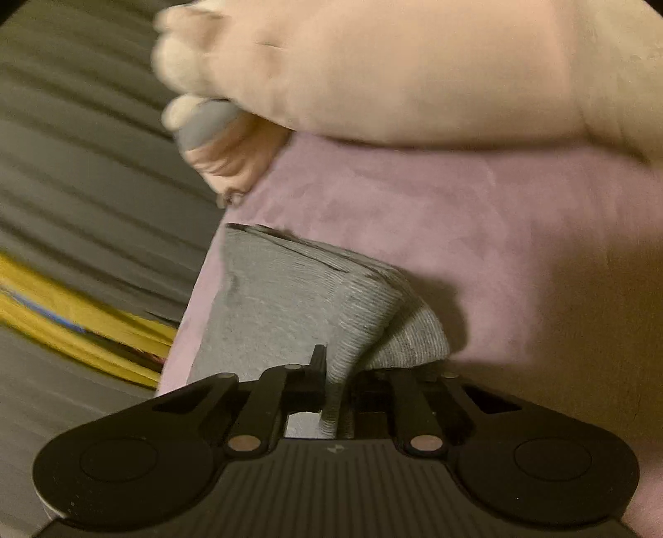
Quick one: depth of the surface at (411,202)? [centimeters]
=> Around 20.9cm.
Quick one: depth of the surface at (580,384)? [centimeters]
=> Around 9.9cm.
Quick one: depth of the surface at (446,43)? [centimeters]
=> Around 10.6cm.
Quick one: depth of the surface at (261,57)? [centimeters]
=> Around 19.9cm.
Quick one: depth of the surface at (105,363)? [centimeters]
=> Around 99.9cm.
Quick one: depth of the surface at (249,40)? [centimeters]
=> Around 19.0cm.
